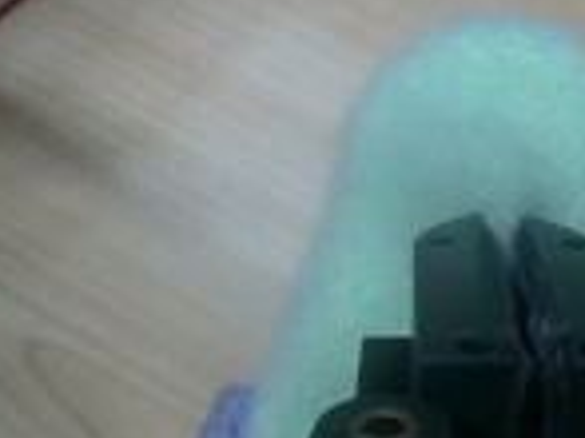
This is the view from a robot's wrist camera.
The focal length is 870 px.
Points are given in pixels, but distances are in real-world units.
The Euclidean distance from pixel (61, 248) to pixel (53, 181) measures 2.0 centimeters.
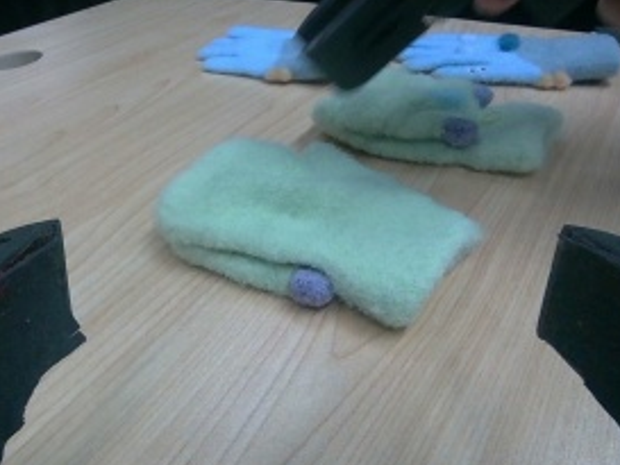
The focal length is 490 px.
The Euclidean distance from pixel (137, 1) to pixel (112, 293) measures 49.2 centimeters.
